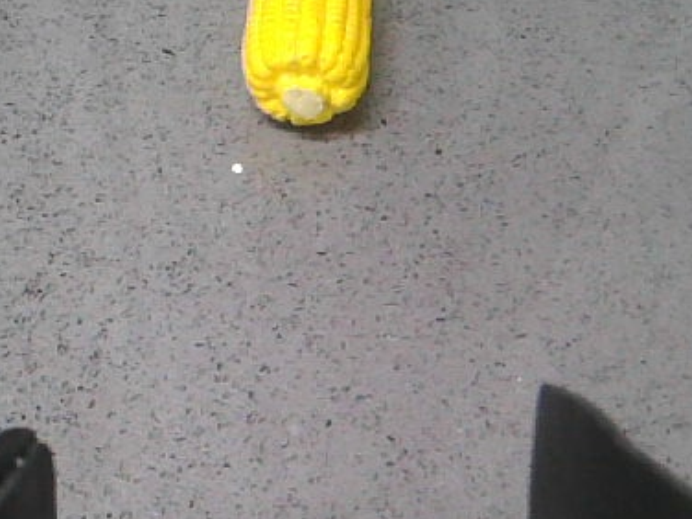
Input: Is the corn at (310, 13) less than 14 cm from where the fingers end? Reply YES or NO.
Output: NO
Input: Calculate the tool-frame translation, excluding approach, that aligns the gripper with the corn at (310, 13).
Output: right by 0.6 cm, up by 3.0 cm
